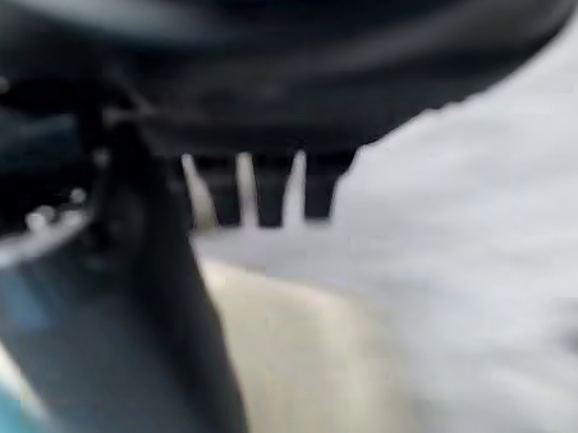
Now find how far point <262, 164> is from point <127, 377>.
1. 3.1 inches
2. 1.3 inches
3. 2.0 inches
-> 1
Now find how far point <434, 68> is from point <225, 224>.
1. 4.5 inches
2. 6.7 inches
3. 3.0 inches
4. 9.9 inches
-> 1
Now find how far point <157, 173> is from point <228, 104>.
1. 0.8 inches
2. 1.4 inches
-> 1
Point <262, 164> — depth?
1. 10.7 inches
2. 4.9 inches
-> 2
